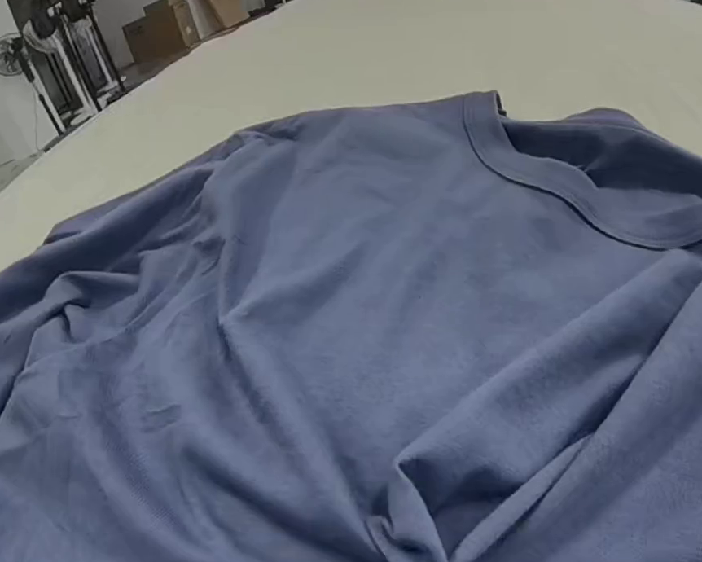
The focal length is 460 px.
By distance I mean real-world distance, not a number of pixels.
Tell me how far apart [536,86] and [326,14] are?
501 millimetres

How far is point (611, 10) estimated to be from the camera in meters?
0.535

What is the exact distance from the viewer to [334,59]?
456mm

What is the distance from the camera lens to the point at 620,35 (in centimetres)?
42.7

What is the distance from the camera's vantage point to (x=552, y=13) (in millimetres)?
525

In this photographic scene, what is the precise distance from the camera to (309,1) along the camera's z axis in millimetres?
852

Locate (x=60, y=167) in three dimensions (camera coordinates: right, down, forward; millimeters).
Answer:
(-304, -130, 426)

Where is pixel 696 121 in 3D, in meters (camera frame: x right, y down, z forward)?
(0.232, -0.127, 0.254)

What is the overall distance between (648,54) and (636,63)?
50mm

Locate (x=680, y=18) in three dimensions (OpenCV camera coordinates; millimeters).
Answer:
(462, -437, 519)

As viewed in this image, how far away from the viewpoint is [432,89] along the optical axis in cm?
33.9

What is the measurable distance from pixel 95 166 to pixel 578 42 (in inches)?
18.75

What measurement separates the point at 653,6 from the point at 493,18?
341 mm

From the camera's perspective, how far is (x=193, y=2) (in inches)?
175.70

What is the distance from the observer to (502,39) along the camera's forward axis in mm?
431

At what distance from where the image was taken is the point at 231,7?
4.695 m
